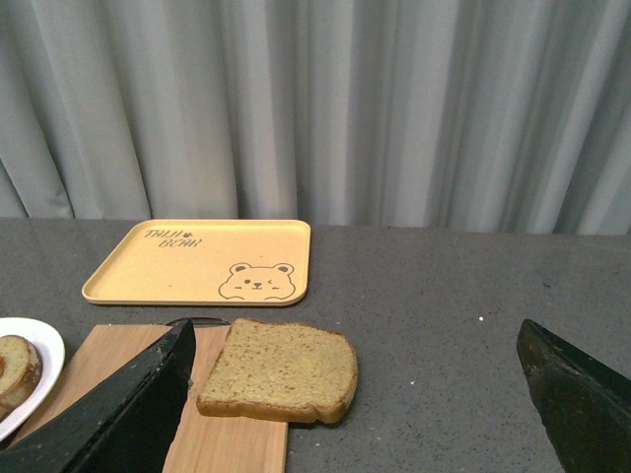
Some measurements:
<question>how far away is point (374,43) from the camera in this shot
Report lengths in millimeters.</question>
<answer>In this image, the depth of point (374,43) is roughly 599 mm.</answer>
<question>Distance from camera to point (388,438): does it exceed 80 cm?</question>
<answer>No.</answer>
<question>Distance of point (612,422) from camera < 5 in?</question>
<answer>Yes.</answer>
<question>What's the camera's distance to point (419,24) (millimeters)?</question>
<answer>From where the picture was taken, point (419,24) is about 566 mm away.</answer>
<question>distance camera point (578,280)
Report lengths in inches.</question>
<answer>Point (578,280) lies at roughly 22.7 in from the camera.</answer>
